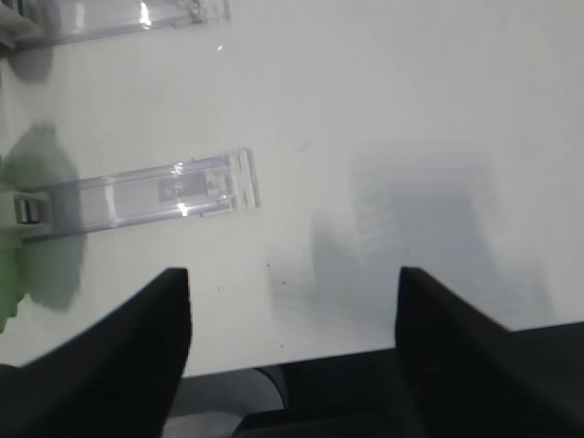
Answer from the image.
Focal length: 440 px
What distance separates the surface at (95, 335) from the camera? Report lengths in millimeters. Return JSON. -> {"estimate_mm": 84}
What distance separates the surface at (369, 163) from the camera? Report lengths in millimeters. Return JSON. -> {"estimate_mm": 285}
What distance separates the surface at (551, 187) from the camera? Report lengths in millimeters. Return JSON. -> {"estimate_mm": 283}
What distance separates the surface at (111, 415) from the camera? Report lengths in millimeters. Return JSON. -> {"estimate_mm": 73}
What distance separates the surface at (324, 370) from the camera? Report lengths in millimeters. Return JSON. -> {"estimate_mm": 282}
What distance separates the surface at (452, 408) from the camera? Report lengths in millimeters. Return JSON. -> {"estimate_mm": 85}
